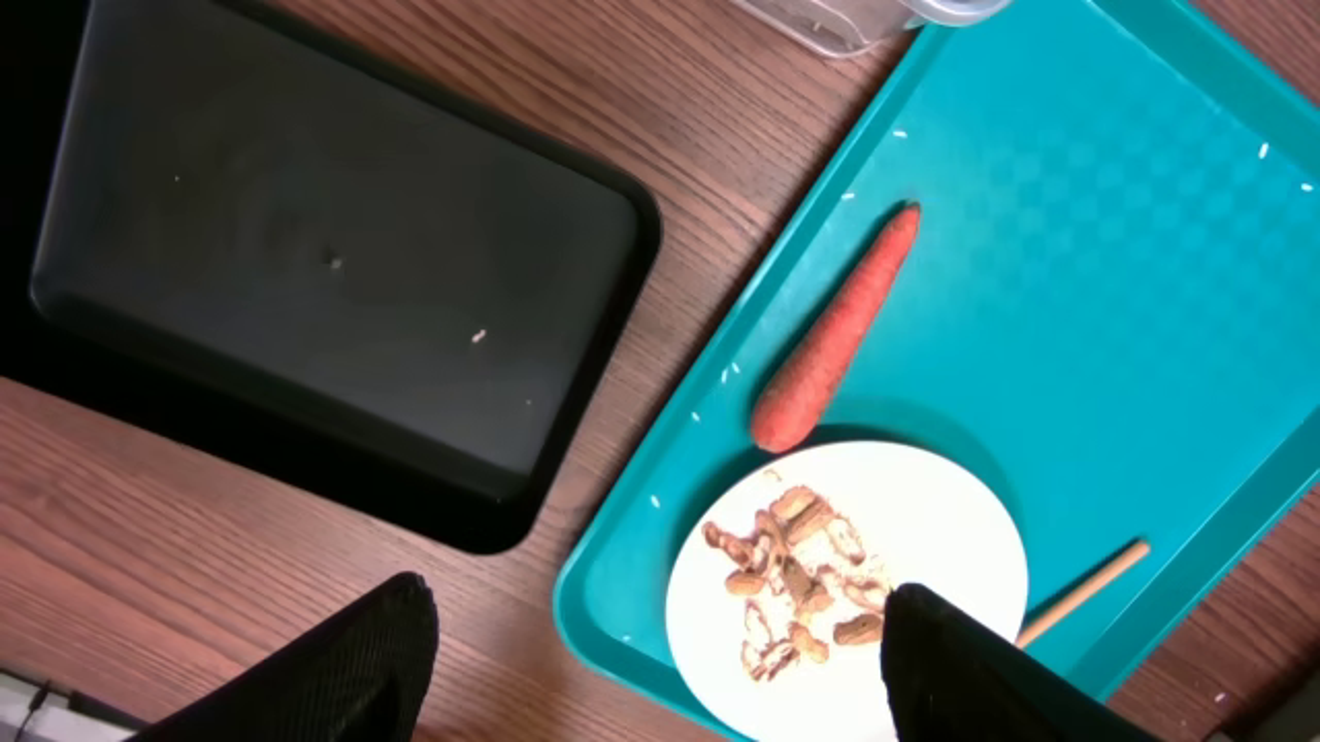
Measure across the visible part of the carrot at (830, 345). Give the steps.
True span ≈ 12.8 cm
Edges: (762, 448), (919, 213)
Span in the image = √((919 − 762)² + (448 − 213)²) = 283 px
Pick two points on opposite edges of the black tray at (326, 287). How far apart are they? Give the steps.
True span ≈ 19.3 cm
Edges: (207, 450), (358, 53)
Span in the image = √((358 − 207)² + (450 − 53)²) = 425 px
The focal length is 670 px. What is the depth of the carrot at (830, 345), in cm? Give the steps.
Distance from the camera = focal length × true span / span in the image = 670 × 12.8 / 283 = 30.3 cm
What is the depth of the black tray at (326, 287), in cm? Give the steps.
Distance from the camera = focal length × true span / span in the image = 670 × 19.3 / 425 = 30.4 cm
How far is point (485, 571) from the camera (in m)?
0.358
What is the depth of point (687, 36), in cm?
29.0
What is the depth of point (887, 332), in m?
0.325
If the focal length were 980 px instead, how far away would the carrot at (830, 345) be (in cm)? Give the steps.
Distance from the camera = focal length × true span / span in the image = 980 × 12.8 / 283 = 44.3 cm
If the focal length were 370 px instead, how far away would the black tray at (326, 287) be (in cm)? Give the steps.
Distance from the camera = focal length × true span / span in the image = 370 × 19.3 / 425 = 16.8 cm
